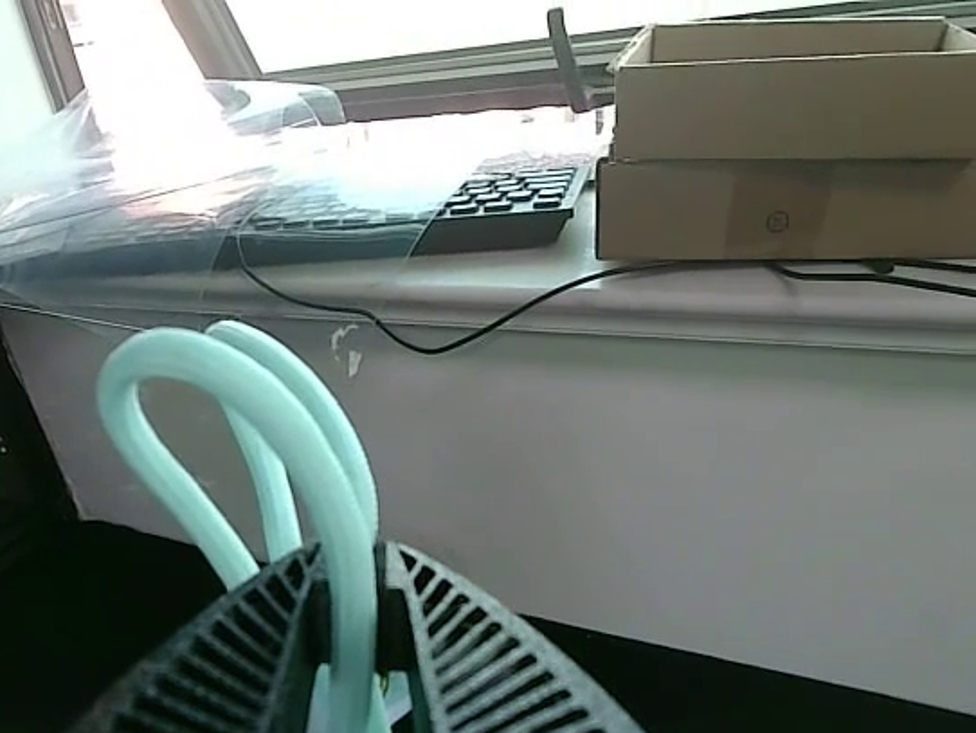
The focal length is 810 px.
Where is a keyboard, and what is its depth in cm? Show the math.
Pixel: (505, 208)
Endpoints: (69, 250), (574, 200)
Size in the image = sqrt((574 - 69)^2 + (250 - 200)^2) = 507 px
Actual size: about 29.8 cm
Distance = focal length * actual size / size in the image = 810 * 29.8 / 507 = 47.6 cm
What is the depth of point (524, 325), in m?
0.424
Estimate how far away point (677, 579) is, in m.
0.488
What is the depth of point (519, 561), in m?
0.540
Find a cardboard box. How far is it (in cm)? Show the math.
Pixel: (661, 211)
Endpoints: (786, 162), (786, 258)
Size in the image = 258 - 162 = 96 px
Actual size: about 4.3 cm
Distance = focal length * actual size / size in the image = 810 * 4.3 / 96 = 36.3 cm
